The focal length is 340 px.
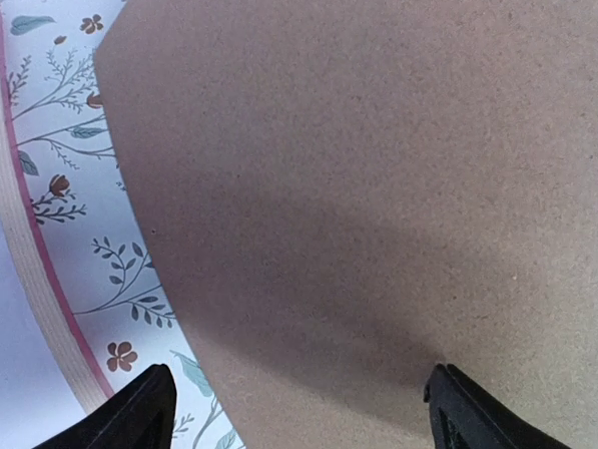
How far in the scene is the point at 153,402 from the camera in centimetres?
8.0

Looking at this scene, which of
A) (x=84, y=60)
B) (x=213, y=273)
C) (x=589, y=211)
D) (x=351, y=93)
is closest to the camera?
(x=589, y=211)

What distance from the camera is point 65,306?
0.457ft

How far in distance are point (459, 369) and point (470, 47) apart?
8.8 cm

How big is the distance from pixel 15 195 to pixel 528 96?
0.193 metres

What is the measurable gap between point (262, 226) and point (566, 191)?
0.288 ft

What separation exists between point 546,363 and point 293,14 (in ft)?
0.389

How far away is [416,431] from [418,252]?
0.206 ft

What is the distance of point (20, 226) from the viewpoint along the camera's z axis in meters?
0.121

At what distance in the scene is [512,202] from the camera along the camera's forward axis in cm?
6.7

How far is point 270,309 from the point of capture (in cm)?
11.9

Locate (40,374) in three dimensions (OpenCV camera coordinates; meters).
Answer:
(-0.129, 0.076, 0.126)

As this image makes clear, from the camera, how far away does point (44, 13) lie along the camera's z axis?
151mm

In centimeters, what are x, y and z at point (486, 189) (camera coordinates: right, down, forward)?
(4.3, -0.8, 7.0)

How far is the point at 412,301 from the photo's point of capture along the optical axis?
3.43 inches

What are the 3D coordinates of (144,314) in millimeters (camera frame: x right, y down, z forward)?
(-78, 46, 158)

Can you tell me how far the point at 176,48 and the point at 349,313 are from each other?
0.374ft

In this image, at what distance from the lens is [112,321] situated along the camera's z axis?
0.150 m

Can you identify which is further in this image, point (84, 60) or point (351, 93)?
point (84, 60)

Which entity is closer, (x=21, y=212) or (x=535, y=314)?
(x=535, y=314)

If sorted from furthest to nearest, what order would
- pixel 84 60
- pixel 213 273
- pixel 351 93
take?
1. pixel 84 60
2. pixel 213 273
3. pixel 351 93

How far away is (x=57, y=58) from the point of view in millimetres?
154

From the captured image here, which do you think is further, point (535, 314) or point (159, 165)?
point (159, 165)
